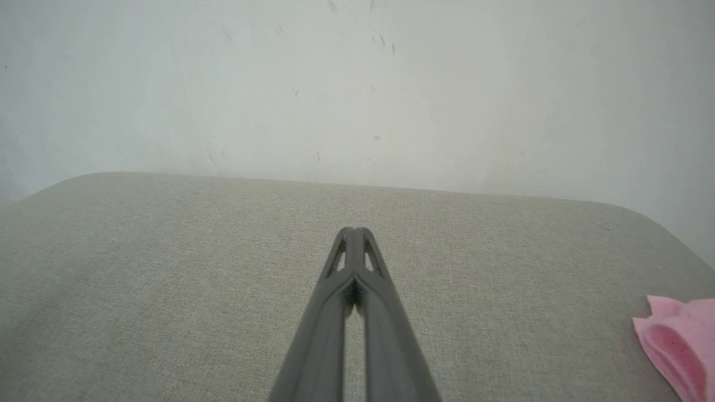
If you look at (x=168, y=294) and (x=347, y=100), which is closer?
(x=168, y=294)

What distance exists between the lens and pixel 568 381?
18.5 centimetres

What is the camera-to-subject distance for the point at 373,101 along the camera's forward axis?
0.497 m

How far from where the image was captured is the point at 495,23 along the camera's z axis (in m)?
0.396

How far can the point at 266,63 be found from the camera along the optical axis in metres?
0.495

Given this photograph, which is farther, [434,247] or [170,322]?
[434,247]

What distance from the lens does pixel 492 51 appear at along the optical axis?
41.8 centimetres

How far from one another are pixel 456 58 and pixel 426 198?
0.762 ft

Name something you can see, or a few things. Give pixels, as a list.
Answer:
- garment (678, 343)

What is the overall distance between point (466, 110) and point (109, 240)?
1.820ft

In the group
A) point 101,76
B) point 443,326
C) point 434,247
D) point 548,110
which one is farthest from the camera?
point 101,76

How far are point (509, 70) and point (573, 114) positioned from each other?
0.448ft

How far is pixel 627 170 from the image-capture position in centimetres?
47.6

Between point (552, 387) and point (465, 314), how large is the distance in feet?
0.242

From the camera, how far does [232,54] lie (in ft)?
1.628

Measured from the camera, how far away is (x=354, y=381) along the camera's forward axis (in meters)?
0.188

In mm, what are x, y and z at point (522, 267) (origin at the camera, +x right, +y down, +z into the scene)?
(172, 67, 280)

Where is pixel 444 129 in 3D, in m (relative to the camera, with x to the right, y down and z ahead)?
(0.163, -0.133, 0.501)
